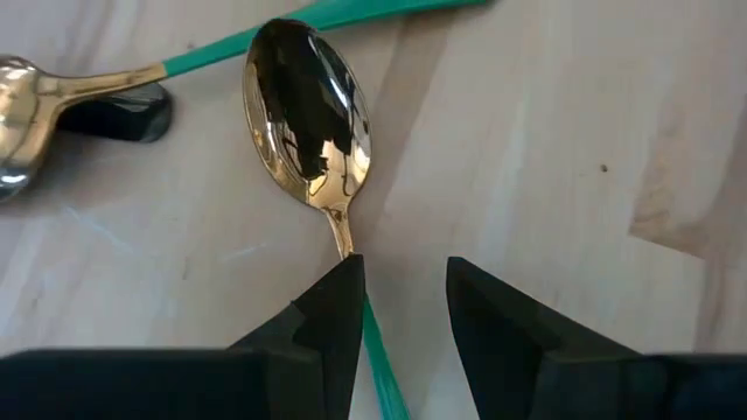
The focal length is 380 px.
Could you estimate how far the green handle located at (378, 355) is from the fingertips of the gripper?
28 millimetres

